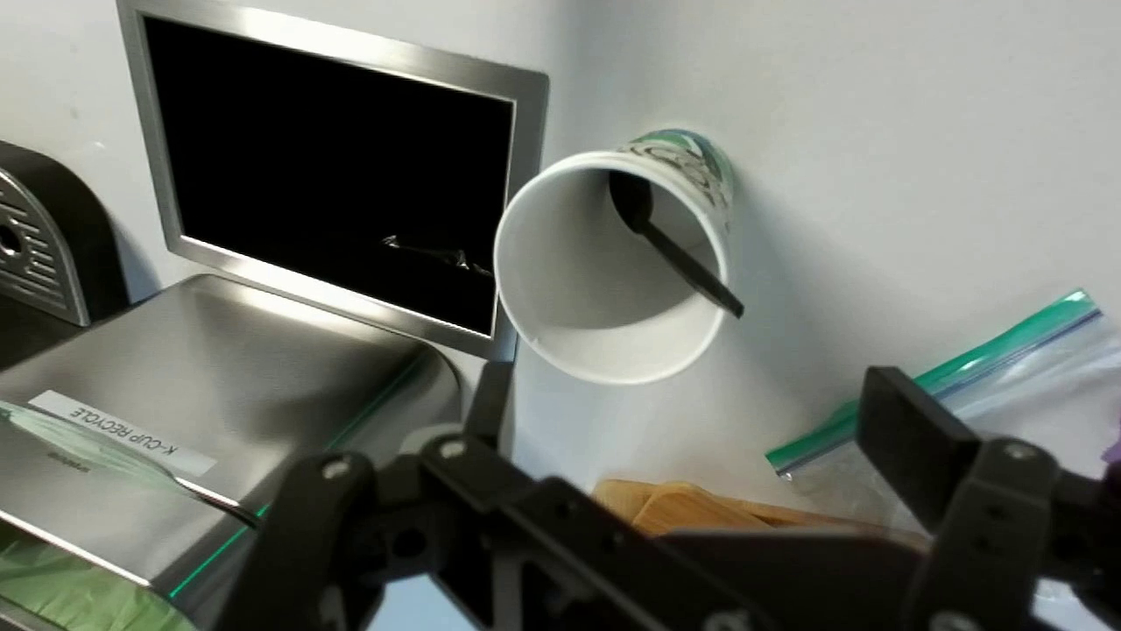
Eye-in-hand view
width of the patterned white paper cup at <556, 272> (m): 0.088
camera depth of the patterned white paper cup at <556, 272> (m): 0.277
